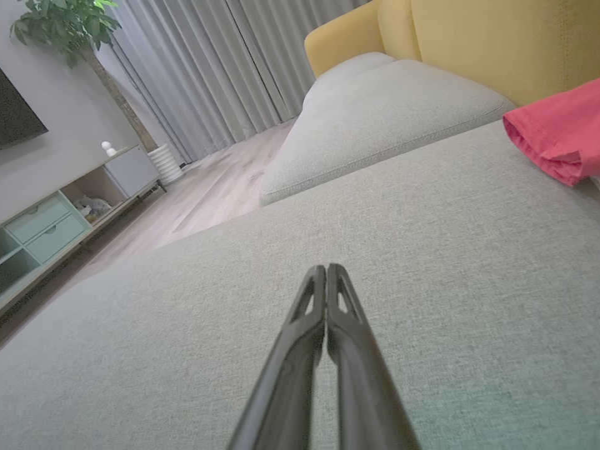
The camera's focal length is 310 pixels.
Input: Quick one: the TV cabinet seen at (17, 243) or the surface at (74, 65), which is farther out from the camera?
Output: The surface at (74, 65)
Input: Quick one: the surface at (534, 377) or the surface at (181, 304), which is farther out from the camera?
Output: The surface at (181, 304)
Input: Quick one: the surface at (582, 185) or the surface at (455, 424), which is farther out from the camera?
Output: The surface at (582, 185)
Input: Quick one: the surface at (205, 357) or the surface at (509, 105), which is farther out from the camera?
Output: The surface at (509, 105)
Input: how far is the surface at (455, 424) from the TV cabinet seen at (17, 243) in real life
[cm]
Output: 234.4 centimeters
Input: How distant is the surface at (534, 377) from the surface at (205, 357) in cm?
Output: 21.2 centimeters
